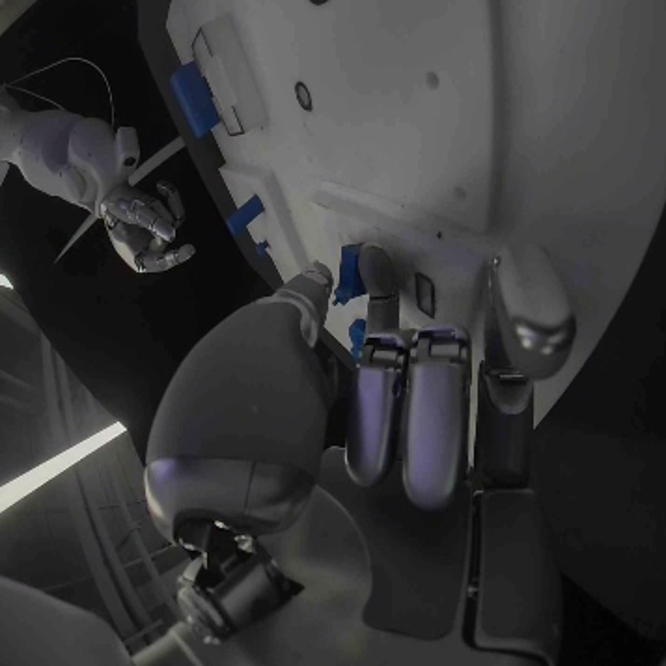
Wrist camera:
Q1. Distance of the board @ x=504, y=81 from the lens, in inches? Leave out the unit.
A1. 2

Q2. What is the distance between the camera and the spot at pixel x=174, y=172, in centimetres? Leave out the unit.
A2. 94

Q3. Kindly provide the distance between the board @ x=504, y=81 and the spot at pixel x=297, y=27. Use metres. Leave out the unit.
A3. 0.08

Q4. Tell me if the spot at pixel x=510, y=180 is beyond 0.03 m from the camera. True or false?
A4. True

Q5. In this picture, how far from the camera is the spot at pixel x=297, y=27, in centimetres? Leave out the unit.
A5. 7

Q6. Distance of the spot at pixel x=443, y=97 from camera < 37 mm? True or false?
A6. False

